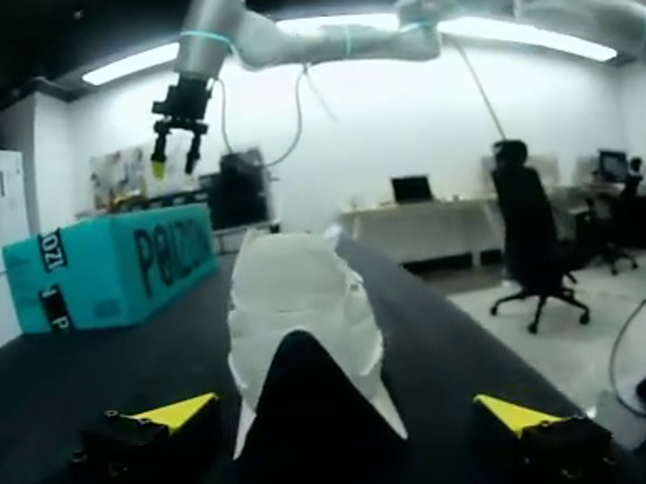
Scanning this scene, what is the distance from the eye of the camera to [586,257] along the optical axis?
1803 millimetres

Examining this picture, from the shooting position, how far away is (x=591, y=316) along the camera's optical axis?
171.4 cm

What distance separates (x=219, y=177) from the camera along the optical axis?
2.853 m

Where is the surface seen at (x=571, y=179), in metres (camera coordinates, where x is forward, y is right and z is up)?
(3.276, 2.824, 0.776)

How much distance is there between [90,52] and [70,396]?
12.314 feet

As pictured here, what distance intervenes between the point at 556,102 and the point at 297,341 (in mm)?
4396

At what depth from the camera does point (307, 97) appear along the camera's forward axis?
10.315 ft

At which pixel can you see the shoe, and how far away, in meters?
(299, 399), 0.139 meters

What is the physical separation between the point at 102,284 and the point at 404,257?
10.452 feet

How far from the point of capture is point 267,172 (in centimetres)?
318.9

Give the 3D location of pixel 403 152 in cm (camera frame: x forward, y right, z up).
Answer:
(319.1, 74.2, 84.8)

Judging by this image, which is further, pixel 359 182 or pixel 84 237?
pixel 359 182

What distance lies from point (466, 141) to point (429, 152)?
0.422m

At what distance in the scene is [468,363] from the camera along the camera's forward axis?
0.240m

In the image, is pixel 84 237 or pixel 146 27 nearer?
pixel 84 237

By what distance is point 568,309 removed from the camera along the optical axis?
1.897m

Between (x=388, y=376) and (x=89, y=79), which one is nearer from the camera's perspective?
(x=388, y=376)

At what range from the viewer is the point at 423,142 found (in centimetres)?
318.4
